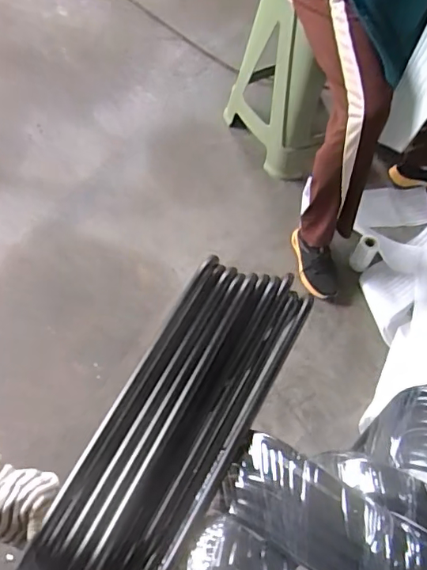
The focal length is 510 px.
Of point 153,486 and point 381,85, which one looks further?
point 381,85

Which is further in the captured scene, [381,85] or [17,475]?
[381,85]

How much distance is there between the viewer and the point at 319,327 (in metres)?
1.43

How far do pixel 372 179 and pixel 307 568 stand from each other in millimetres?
1531

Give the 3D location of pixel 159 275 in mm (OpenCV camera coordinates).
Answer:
(-144, -15, 1365)

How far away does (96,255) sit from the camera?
1462 millimetres

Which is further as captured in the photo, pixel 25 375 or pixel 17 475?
pixel 25 375

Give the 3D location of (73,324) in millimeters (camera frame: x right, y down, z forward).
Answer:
(-369, 113, 1345)

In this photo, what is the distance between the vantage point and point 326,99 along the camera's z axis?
1724 mm

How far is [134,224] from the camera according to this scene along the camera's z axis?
1.48m

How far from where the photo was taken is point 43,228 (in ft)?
5.04

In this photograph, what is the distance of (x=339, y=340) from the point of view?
142.2cm

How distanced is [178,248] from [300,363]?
0.45 metres

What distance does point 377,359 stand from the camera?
1.40 m

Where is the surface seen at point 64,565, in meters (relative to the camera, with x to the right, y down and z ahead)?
(-0.103, 0.194, 0.329)

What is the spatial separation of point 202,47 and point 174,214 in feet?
2.71

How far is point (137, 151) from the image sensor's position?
180.0cm

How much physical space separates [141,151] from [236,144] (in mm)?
316

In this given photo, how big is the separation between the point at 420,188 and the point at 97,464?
153.9cm

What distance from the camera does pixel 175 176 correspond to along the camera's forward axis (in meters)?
1.78

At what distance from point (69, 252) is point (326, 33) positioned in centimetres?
84.7
